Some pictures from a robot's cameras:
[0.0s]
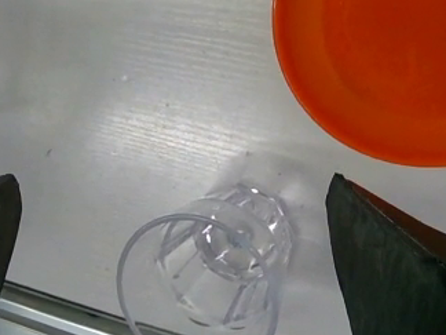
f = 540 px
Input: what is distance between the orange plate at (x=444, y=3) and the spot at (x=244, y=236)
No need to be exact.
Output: 7 in
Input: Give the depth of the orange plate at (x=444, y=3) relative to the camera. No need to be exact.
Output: 11 in
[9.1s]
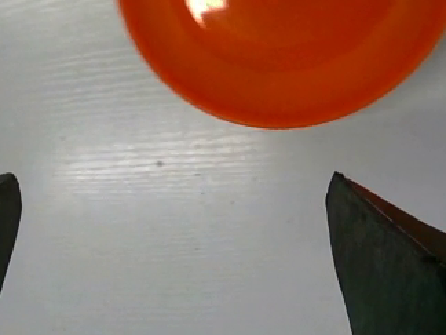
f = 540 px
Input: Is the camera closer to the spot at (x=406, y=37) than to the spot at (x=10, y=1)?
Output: yep
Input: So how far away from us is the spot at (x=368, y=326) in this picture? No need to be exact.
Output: 5 in
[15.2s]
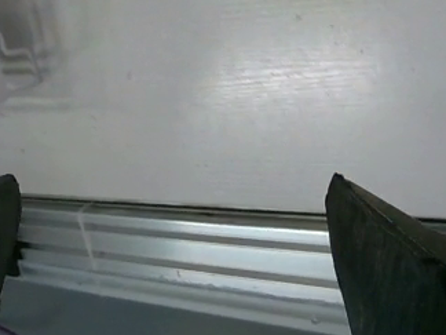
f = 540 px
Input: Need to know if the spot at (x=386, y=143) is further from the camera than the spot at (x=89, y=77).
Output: nope
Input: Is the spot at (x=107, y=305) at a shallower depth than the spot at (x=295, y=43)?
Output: nope
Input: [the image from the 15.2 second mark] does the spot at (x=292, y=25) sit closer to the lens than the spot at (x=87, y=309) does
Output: yep
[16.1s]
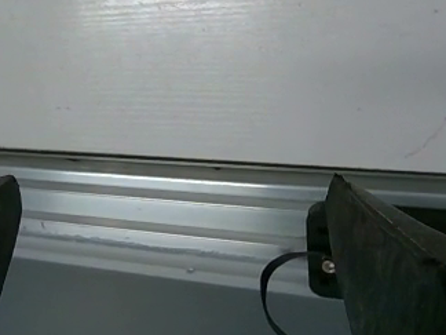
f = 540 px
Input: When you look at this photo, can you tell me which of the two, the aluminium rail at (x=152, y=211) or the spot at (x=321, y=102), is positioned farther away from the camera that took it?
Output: the aluminium rail at (x=152, y=211)
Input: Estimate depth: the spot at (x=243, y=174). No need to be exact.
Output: 14 in
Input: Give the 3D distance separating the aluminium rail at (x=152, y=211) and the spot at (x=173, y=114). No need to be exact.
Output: 3 in
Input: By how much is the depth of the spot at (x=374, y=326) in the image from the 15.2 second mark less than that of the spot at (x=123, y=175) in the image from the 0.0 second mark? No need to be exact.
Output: 10 in
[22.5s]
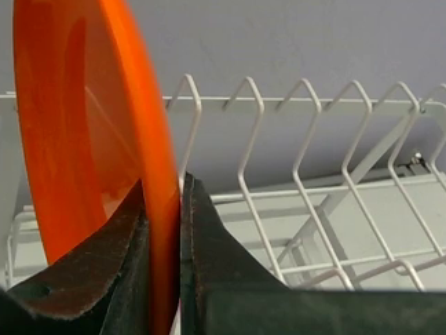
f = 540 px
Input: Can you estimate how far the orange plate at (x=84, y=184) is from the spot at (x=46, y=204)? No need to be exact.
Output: 1 in
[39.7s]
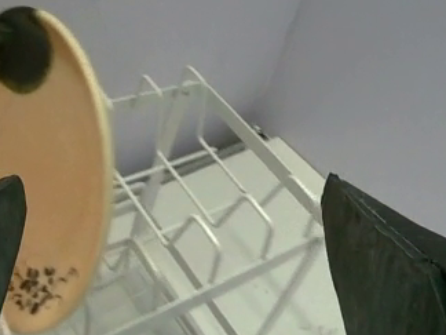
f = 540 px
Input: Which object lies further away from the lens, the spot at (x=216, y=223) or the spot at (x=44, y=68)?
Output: the spot at (x=216, y=223)
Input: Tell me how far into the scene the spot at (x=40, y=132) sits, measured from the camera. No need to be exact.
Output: 10 in
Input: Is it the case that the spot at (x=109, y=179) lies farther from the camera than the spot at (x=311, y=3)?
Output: nope
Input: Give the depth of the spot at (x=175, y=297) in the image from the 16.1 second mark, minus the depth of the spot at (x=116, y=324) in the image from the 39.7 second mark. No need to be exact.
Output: -4 in
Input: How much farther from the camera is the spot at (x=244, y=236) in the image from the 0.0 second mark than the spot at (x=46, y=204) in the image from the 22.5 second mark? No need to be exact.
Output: 4 in
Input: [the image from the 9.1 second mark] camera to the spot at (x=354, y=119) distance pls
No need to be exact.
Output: 11 in
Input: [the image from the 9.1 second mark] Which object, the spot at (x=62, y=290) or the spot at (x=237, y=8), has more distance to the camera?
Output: the spot at (x=62, y=290)
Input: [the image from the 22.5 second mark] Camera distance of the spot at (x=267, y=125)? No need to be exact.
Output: 22 in
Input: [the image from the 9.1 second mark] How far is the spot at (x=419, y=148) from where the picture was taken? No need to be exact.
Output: 10 in
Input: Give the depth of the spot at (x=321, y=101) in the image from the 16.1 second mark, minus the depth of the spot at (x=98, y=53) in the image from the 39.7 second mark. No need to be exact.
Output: -8 in
